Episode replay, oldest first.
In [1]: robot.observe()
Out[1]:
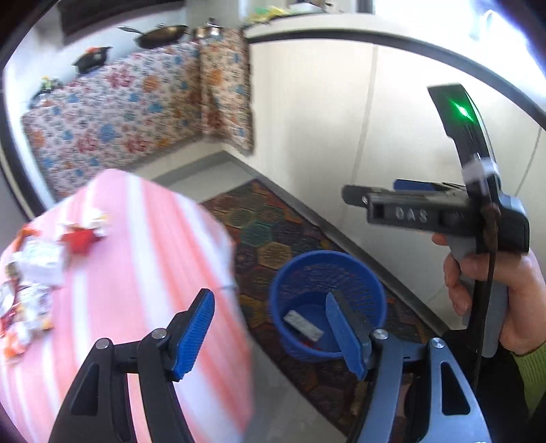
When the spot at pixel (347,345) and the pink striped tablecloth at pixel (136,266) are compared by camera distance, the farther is the pink striped tablecloth at pixel (136,266).
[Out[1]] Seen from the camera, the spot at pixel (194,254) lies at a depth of 21.5 centimeters.
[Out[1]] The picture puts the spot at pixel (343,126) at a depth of 50.1 centimeters.
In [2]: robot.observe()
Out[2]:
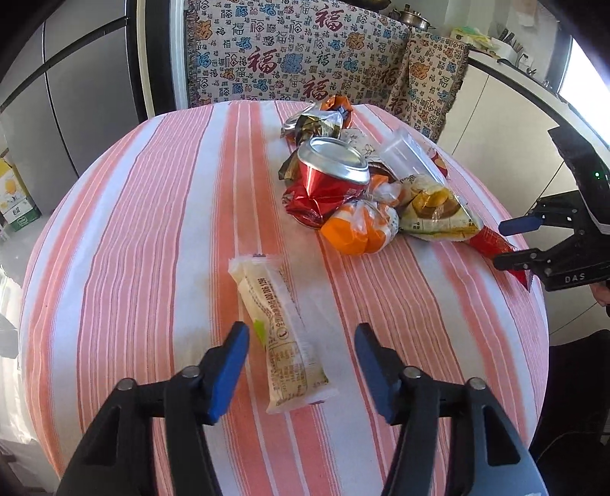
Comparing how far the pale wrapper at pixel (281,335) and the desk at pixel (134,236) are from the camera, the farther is the desk.
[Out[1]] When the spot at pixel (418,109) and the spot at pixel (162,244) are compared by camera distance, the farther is the spot at pixel (418,109).
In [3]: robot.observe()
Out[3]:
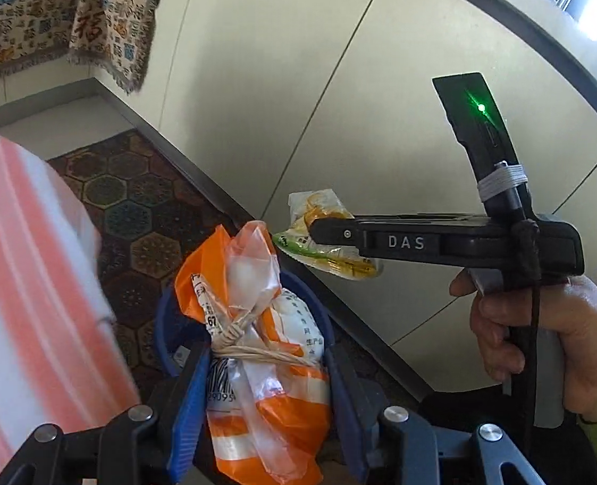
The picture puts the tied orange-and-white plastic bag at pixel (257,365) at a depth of 10.5 centimeters.
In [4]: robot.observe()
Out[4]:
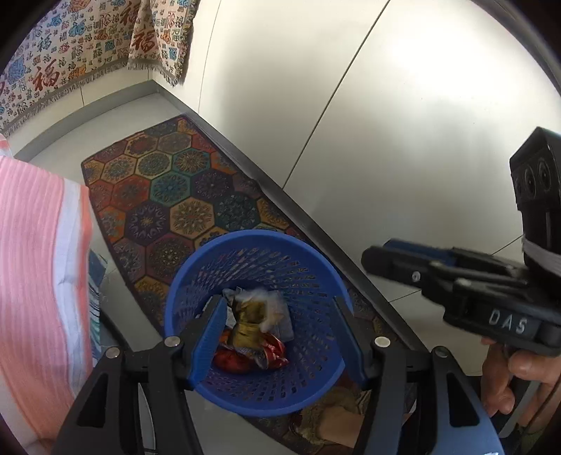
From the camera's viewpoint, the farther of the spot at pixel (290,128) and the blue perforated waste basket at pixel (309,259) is the spot at pixel (290,128).
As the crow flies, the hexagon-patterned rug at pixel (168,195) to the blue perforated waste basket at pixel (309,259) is 45.0 centimeters.
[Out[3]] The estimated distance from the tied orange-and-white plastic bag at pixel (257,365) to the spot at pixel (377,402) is 4.3 centimeters.
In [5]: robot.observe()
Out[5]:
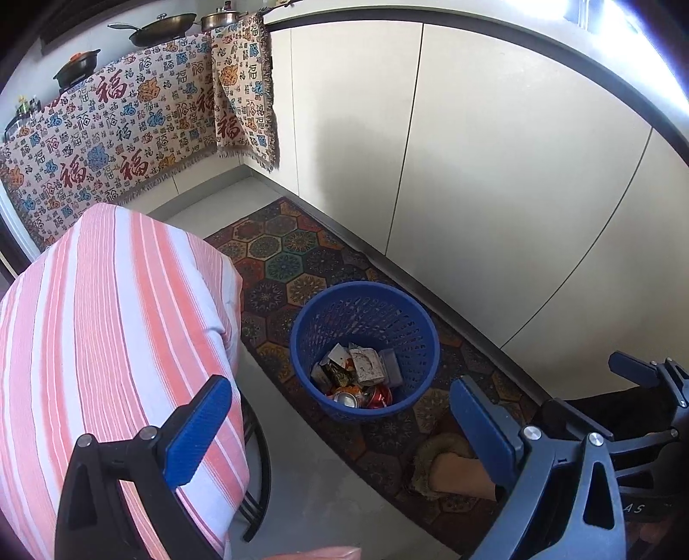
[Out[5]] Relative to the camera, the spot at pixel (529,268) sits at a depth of 40.9 centimeters.
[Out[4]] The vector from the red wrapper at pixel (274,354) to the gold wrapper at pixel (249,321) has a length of 8.3 centimeters.
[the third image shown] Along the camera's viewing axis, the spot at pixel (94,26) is 66.9 centimeters out.
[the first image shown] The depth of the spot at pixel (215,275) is 19.8 centimeters.
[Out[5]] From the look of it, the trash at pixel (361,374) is 57.7 centimeters from the camera.
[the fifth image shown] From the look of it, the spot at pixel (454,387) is 10.1 centimeters from the camera.
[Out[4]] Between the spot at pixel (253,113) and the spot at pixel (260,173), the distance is 18.9 centimeters.
